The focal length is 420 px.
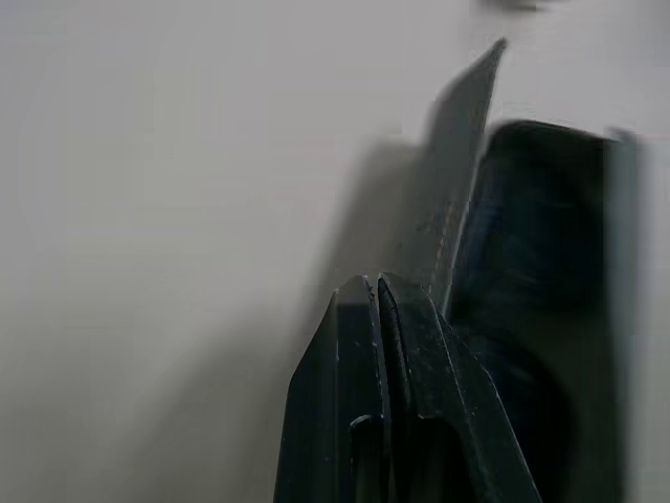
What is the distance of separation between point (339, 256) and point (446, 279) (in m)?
0.057

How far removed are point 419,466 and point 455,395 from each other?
12 millimetres

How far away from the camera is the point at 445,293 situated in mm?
103

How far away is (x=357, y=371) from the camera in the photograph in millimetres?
62

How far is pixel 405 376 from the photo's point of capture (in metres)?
0.061

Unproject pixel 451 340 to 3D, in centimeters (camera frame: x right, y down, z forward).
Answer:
(1.9, 1.4, 6.7)

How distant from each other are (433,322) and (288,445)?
3.1cm

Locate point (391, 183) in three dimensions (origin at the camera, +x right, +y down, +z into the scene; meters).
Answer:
(0.022, -0.029, 0.167)

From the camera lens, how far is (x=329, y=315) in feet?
0.242

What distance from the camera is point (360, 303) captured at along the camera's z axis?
0.075m

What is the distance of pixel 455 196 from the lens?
116 mm

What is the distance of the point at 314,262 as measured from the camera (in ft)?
0.504

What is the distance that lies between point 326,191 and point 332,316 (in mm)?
102

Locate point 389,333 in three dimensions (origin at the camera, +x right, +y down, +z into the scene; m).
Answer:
(0.009, 0.013, 0.070)

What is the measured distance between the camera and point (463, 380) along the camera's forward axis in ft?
0.201

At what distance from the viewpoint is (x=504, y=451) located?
0.054 metres
